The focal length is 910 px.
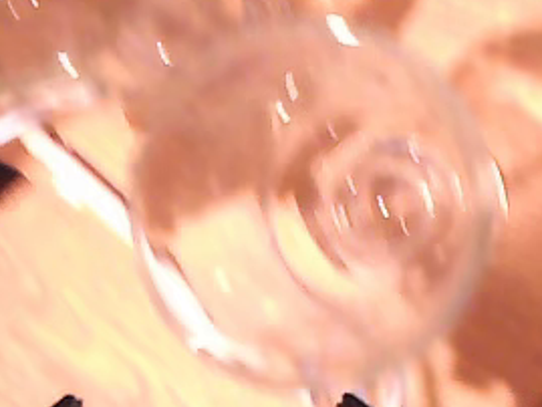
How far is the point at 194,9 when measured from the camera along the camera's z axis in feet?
0.920

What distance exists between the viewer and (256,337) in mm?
271

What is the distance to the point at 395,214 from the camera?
261 mm

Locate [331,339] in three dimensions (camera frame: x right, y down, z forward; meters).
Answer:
(0.017, 0.039, 0.264)

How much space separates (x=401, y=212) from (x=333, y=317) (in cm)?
3.6

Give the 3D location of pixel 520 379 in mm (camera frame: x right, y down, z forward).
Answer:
(66, 47, 251)

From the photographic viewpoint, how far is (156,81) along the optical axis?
283 millimetres

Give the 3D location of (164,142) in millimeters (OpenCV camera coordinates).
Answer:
(-33, -19, 281)

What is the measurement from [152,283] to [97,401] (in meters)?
0.044

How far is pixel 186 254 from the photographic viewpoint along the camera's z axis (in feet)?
0.910

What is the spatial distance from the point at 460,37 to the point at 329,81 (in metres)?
0.037

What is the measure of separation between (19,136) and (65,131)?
16 mm

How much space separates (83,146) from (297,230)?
76 millimetres

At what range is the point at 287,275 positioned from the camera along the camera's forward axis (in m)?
0.269

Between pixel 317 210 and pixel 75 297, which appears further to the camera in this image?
pixel 75 297

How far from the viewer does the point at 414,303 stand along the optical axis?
259 millimetres

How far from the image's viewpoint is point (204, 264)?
0.276 m

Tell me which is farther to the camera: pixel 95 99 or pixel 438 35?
pixel 95 99

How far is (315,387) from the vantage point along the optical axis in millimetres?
265

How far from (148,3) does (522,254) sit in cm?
13.4

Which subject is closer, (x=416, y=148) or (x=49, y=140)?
(x=416, y=148)
